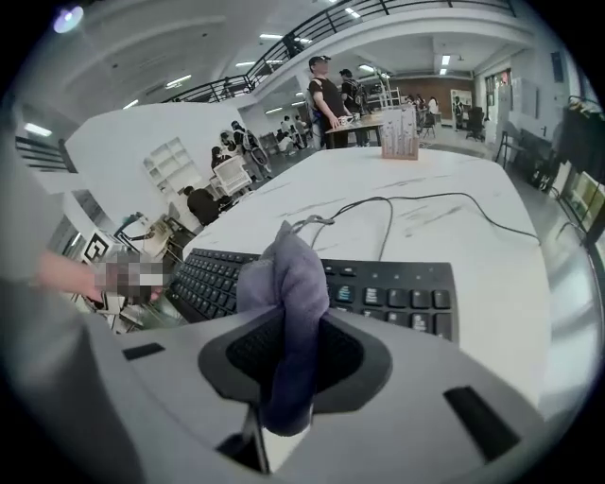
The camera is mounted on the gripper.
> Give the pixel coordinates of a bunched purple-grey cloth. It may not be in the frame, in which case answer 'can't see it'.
(288,273)
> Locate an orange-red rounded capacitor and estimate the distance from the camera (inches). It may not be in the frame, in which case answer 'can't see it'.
can't see it
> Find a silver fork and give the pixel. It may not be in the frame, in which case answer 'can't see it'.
can't see it
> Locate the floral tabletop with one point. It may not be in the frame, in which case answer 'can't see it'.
can't see it
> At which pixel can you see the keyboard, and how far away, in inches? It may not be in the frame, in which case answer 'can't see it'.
(398,283), 4.2 inches
